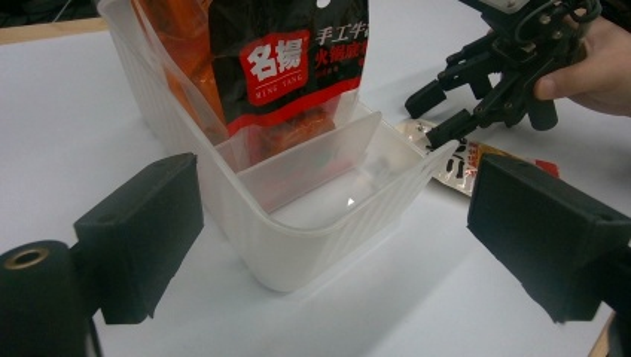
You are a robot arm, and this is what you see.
> what is distance of the black-and-red packet near [289, 67] to the camera
1. 25.8 centimeters
2. 17.0 centimeters
2
> Could you estimate how far the point at [496, 295] is from the camera?
1. 22.4 centimeters
2. 13.0 centimeters
1
> How far off is the point at [326, 238] from whoever took this picture?
1. 105.2 centimeters
2. 13.9 centimeters
3. 27.3 centimeters
4. 53.6 centimeters
2
> I'd like to know which is nearer the camera: the point at [262, 287] or the point at [195, 27].
1. the point at [195, 27]
2. the point at [262, 287]
1
> Straight-line distance, the point at [262, 287] to the black-and-red packet near [289, 67]?
1. 13.2 centimeters
2. 43.5 centimeters
3. 79.0 centimeters
4. 23.9 centimeters
1
> How far is the point at [338, 18] located from the point at [292, 51]?
1. 1.7 centimeters
2. 3.1 centimeters
2
> Estimate the true distance between the point at [326, 238] and the point at [310, 125].
1. 18.9 centimeters
2. 8.7 centimeters
2
> Which of the two, the point at [310, 125] or the point at [292, 51], is further from the camera?
1. the point at [310, 125]
2. the point at [292, 51]
1
